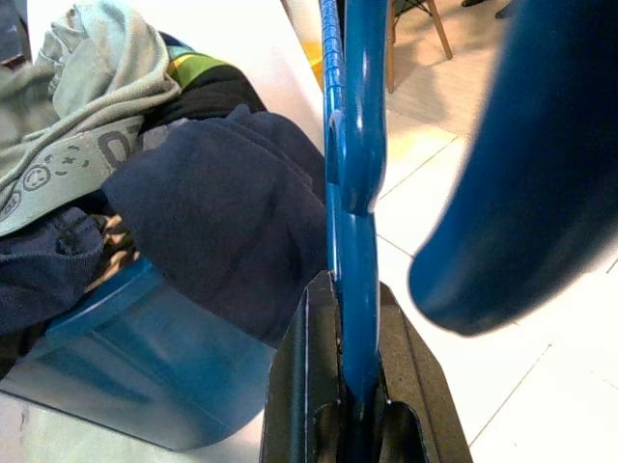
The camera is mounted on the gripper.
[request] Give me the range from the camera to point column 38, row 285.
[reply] About 6.9 in.
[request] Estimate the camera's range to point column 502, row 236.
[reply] About 3.3 in.
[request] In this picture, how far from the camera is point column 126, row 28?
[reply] About 10.9 in.
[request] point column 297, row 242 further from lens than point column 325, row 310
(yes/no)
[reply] Yes.
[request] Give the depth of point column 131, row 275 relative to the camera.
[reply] About 7.7 in.
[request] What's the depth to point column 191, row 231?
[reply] About 7.9 in.
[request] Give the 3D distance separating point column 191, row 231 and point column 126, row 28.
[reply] About 7.1 in.
